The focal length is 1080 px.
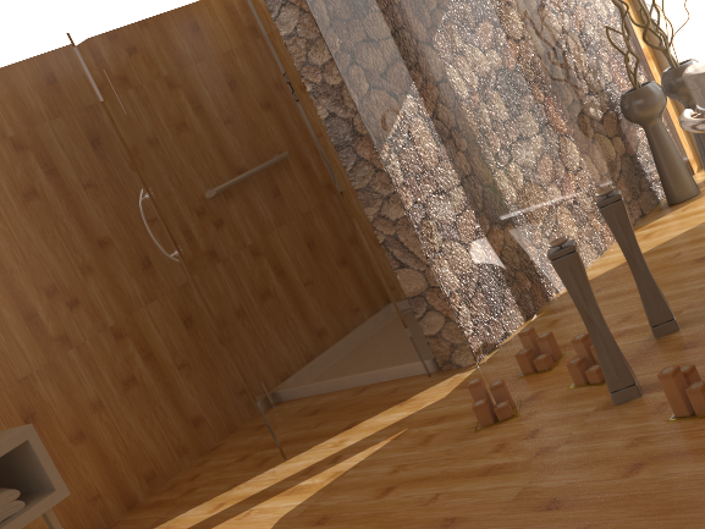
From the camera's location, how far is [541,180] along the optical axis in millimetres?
4370

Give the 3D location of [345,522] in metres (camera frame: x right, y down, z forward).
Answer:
(-0.02, 0.73, 3.05)

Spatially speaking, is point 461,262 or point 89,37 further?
point 89,37

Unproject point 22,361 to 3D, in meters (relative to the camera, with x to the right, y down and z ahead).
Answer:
(-1.23, 0.36, 4.03)

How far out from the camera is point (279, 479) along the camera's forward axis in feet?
12.1

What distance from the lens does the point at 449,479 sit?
3.00 m

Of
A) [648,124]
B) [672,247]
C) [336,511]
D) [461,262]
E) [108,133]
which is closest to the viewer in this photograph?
[336,511]

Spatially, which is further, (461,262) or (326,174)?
(326,174)

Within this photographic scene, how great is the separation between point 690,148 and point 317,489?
2.85 meters

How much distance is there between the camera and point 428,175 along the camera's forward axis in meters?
3.90

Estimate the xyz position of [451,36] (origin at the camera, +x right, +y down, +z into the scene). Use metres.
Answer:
(0.38, -0.87, 4.17)

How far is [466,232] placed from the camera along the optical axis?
397 centimetres

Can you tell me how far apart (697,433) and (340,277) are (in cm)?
283

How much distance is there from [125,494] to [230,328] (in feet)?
2.51

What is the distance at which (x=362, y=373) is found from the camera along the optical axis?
434 centimetres

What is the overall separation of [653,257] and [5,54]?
8.92ft

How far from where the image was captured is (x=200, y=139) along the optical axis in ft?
15.9

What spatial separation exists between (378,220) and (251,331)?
1.16 metres

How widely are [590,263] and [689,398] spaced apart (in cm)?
187

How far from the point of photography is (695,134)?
493cm

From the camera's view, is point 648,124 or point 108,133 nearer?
point 108,133

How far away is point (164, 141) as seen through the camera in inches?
185

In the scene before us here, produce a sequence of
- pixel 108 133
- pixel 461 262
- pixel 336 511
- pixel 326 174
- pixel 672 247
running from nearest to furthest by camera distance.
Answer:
1. pixel 336 511
2. pixel 461 262
3. pixel 672 247
4. pixel 108 133
5. pixel 326 174
